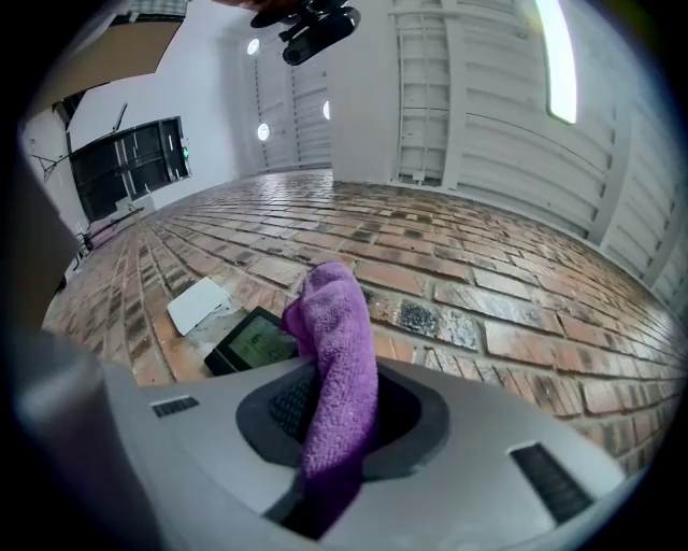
### Am I right that the purple cloth at x=341, y=344 is closer to the camera than the point at x=244, y=278, or not? Answer in JSON.
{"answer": true}

### What's the straight distance from the purple cloth at x=341, y=344 over to the point at x=411, y=173, in millimeters? Answer in JSON.
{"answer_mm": 1390}

### How far apart are the point at x=373, y=207 and the point at x=244, y=278 in real space, point to point, in millimeters? Answer in JSON.
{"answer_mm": 448}

### Please report the distance between the lens and the point at x=487, y=248. I need it in millimeters. Answer in JSON.
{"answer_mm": 306}

### closer to camera: the point at x=261, y=382 or the point at x=214, y=352? Answer in JSON.
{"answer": "point at x=261, y=382"}

### The point at x=411, y=173 and the point at x=370, y=141: which one is nearer to the camera? Answer in JSON.
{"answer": "point at x=370, y=141"}

### Let me know the depth of the point at x=373, y=207. I need it in millimeters. Answer in JSON.
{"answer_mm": 521}

### Please compute the straight-line distance between the point at x=261, y=382 and the point at x=214, y=352. I need it in millimeters. Answer in JSON.
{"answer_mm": 117}

